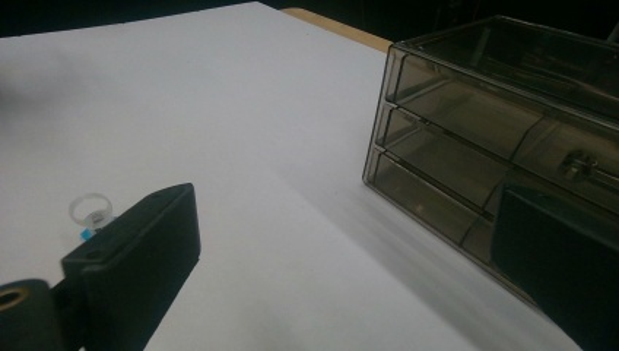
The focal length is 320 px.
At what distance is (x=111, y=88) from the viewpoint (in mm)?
336

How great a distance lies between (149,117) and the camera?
0.973 feet

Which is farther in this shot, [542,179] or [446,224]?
[446,224]

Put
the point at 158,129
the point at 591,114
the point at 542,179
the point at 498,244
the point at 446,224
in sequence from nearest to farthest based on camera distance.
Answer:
the point at 498,244, the point at 591,114, the point at 542,179, the point at 446,224, the point at 158,129

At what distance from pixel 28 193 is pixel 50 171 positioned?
0.078 feet

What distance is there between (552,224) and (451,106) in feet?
0.353

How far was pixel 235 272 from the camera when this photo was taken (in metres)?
0.180

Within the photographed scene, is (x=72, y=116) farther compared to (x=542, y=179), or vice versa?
(x=72, y=116)

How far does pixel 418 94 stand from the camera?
7.00 inches

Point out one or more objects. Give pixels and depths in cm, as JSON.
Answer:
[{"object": "box", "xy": [504, 138], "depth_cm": 15.1}]

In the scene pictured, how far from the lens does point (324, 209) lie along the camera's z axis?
0.717 ft

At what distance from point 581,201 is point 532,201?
8.6 cm

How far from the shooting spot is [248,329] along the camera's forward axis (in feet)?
0.515

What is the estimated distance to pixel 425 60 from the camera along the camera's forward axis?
0.167 metres

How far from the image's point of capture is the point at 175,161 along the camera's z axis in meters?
0.251

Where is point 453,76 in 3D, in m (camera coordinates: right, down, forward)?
(0.072, -0.049, 0.159)

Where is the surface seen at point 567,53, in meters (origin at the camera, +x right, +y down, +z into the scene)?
(0.167, -0.079, 0.204)

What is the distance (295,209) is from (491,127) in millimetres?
126
